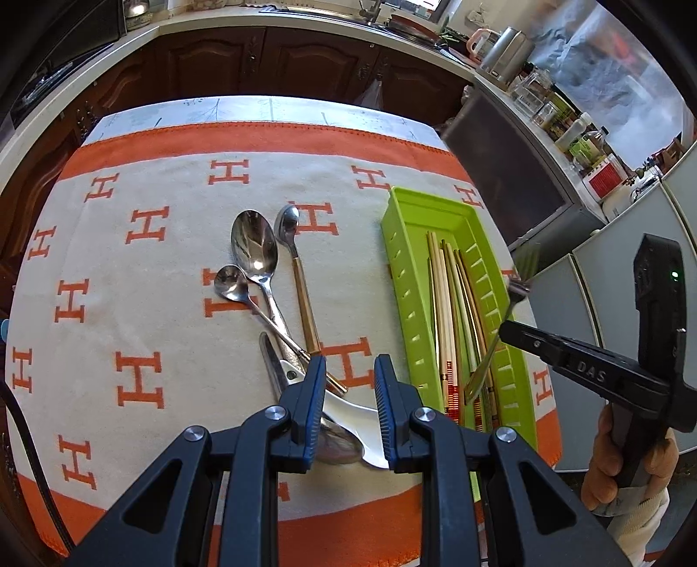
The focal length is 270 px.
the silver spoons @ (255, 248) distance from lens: 21 centimeters.
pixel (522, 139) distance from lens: 55 centimeters.
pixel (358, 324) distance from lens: 23 centimeters.
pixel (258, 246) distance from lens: 22 centimeters.
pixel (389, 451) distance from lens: 7 centimeters.
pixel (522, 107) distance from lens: 57 centimeters.
